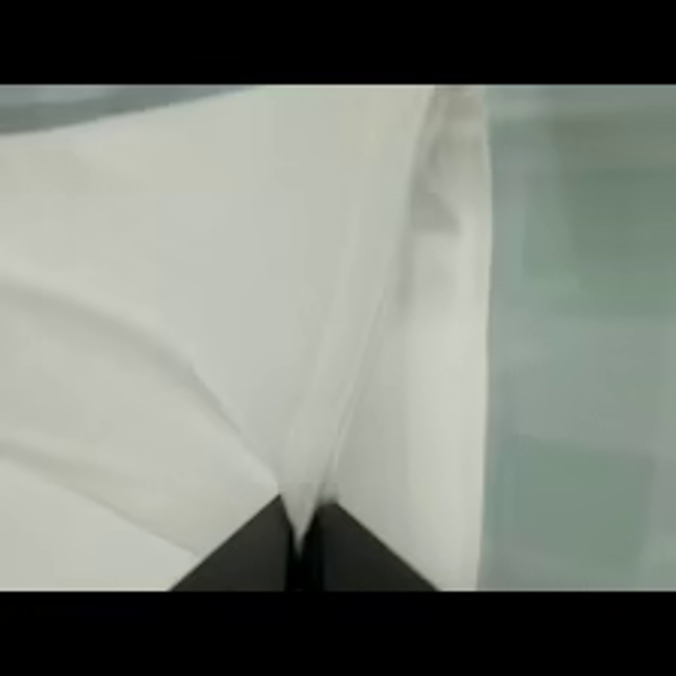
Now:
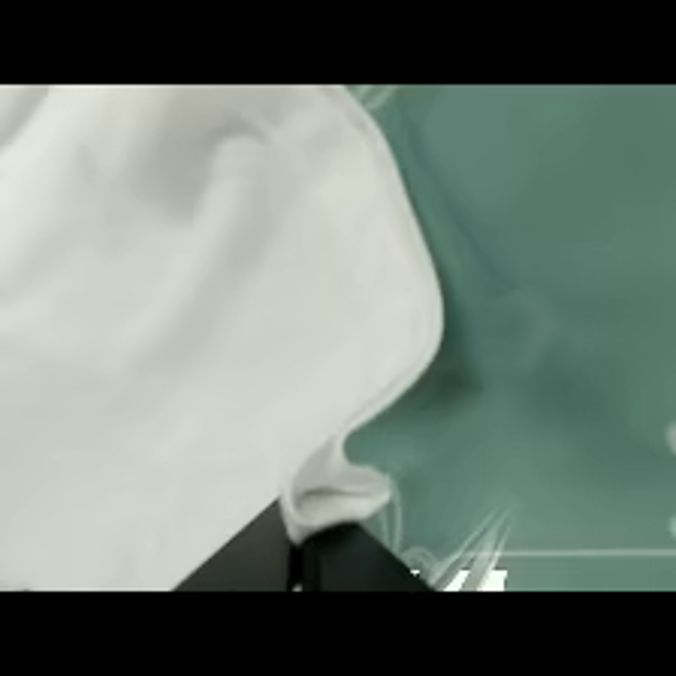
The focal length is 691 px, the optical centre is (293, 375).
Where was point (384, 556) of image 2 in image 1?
on the gripper
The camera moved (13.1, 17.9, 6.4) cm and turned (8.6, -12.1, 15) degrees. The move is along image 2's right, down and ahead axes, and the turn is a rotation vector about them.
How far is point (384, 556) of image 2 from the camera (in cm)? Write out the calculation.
Same point in image 1: it moves with the camera, so can't triangulate
Depth ≈ 14.8 cm
